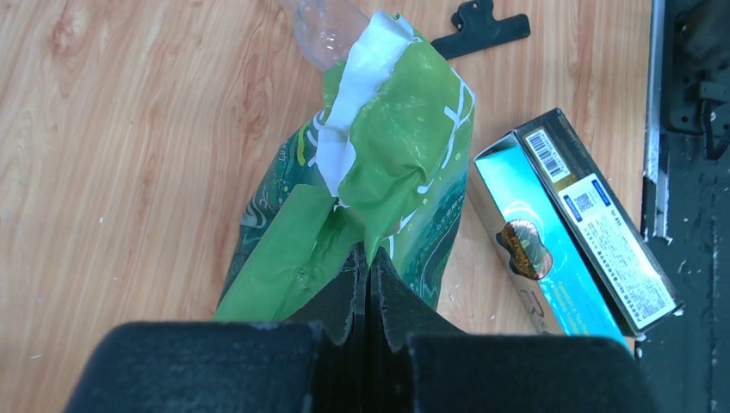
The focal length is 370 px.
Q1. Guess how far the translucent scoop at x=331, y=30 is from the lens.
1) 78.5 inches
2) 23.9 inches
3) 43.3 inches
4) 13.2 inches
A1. 4)

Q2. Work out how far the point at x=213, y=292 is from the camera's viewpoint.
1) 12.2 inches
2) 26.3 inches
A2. 1)

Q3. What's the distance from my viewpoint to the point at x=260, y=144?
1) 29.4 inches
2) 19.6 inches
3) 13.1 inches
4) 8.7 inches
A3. 3)

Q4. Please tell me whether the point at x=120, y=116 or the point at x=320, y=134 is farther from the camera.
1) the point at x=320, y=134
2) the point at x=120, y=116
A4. 2)

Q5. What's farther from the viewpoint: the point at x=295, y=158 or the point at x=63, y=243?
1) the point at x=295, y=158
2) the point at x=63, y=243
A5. 2)

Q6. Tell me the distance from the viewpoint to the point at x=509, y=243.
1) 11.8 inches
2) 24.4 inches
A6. 1)

